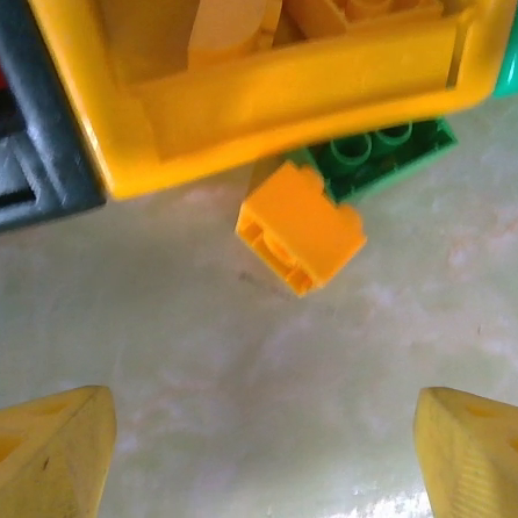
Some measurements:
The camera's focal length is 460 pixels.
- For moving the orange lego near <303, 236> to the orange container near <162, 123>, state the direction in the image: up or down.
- up
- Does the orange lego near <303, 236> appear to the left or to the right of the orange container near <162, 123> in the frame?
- right
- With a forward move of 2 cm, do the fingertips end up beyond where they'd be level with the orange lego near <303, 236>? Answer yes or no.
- no
